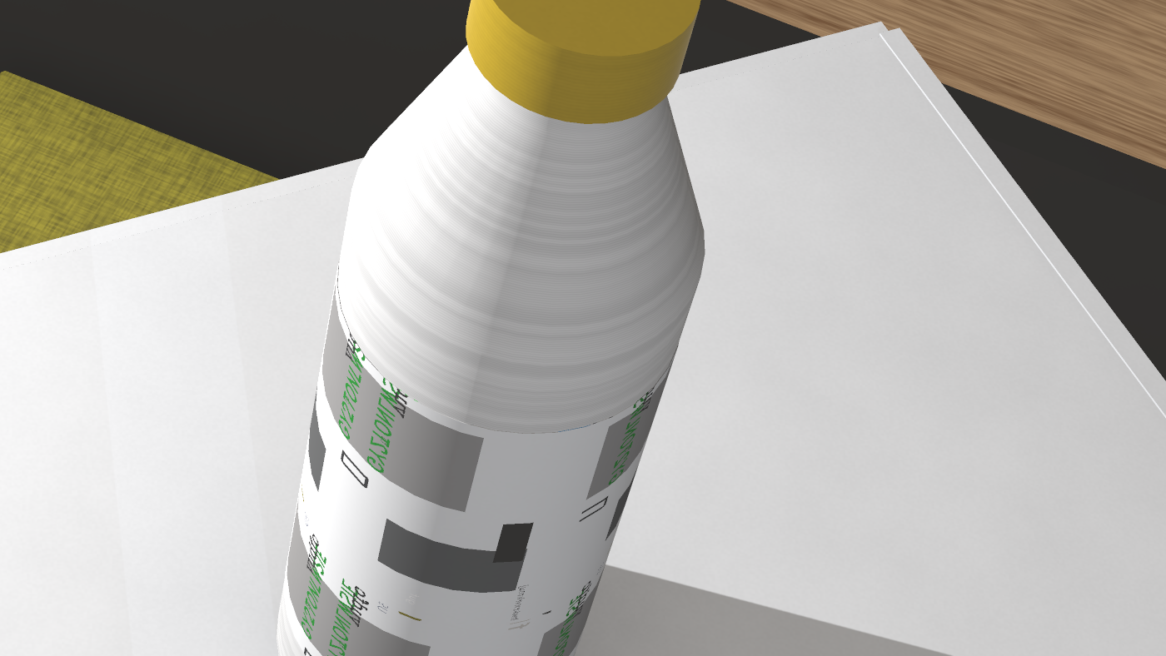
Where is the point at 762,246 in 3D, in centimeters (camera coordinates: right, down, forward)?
(3.7, -1.7, 56.6)

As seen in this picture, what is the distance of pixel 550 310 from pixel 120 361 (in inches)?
6.27

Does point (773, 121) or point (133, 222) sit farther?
point (773, 121)

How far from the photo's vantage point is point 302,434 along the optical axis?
515mm

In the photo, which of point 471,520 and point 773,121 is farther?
point 773,121

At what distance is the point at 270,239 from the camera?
54.3cm

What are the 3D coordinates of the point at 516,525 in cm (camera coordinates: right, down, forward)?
(-1.0, 3.0, 41.8)

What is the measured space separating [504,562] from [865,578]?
114 mm

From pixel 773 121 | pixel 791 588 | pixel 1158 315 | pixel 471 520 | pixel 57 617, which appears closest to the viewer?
pixel 471 520

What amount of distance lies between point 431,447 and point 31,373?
13.5 cm

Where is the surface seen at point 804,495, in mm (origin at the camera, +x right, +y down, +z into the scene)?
(43, 32, 527)

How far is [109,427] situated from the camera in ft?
1.67

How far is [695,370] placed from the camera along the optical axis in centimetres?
54.2

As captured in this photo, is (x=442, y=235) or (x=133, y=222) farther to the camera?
(x=133, y=222)

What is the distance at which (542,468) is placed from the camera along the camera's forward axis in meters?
0.41

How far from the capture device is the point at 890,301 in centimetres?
56.2

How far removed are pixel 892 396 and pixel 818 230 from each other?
0.04 metres

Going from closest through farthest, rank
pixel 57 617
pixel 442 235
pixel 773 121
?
pixel 442 235, pixel 57 617, pixel 773 121

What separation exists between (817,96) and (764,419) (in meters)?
0.09

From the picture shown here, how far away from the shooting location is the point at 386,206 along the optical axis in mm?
388

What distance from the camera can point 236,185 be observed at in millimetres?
1258

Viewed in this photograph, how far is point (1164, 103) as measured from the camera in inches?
103.31

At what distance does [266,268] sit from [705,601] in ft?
0.36
